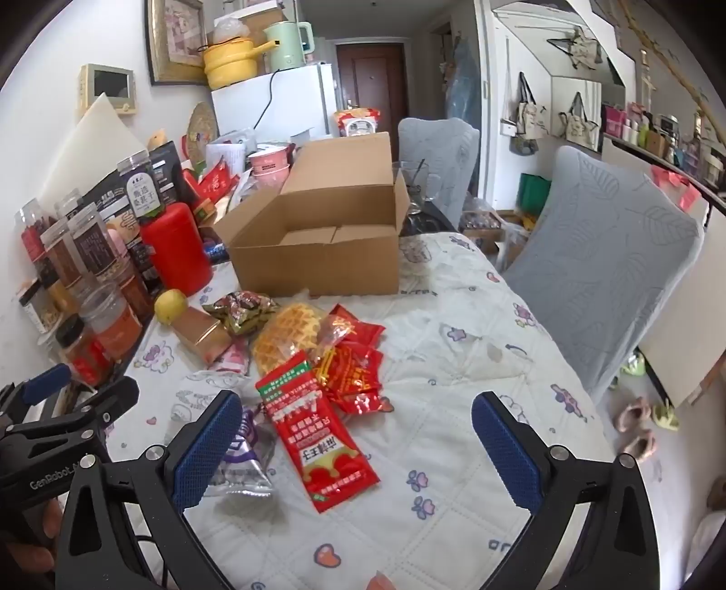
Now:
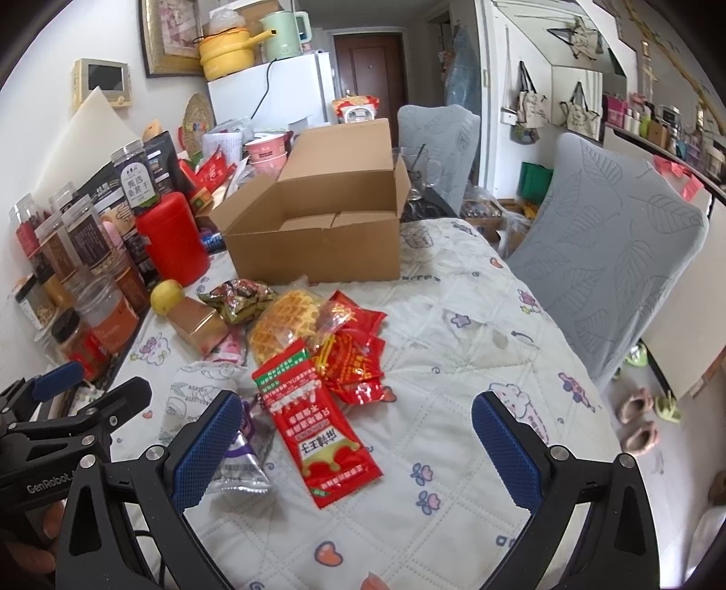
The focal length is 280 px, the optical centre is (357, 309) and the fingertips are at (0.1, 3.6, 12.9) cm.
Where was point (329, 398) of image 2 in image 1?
[329, 407]
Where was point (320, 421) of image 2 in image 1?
[320, 429]
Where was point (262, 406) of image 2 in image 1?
[265, 415]
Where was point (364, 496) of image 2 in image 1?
[362, 501]
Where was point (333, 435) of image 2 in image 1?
[333, 442]
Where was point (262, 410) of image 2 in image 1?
[265, 418]
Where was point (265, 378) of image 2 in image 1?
[268, 388]
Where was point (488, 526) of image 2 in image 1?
[481, 531]
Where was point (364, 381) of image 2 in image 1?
[362, 392]
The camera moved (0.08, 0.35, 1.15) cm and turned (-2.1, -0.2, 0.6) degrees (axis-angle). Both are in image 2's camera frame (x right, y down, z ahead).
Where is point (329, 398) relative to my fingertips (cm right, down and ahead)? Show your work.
In image 1: (329, 407)
Lens distortion: small
With the camera's turn undone = (329, 407) rotated by (2.1, 0.2, -0.6) degrees = (331, 396)
Parallax in x = 331 - 329 = 2 px, too small to triangulate
Depth by eye: about 21.4 cm
Right of the camera: about -2.3 cm
Down from the camera: about 7.0 cm
Offset = (right, down, depth) - fingertips = (-2.3, 7.0, 21.4) - (0.1, 3.6, 12.9) = (-2.4, 3.4, 8.5) cm
Between the fingers? no
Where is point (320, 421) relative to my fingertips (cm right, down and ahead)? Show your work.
In image 1: (320, 429)
Lens distortion: small
With the camera's turn undone = (320, 429) rotated by (2.1, 0.2, -0.6) degrees = (323, 417)
Parallax in y = 417 - 421 = -4 px, too small to triangulate
Depth by eye: about 20.5 cm
Right of the camera: about -2.9 cm
Down from the camera: about 8.7 cm
Offset = (right, down, depth) - fingertips = (-2.9, 8.7, 20.5) - (0.1, 3.6, 12.9) = (-3.0, 5.1, 7.6) cm
Between the fingers? no
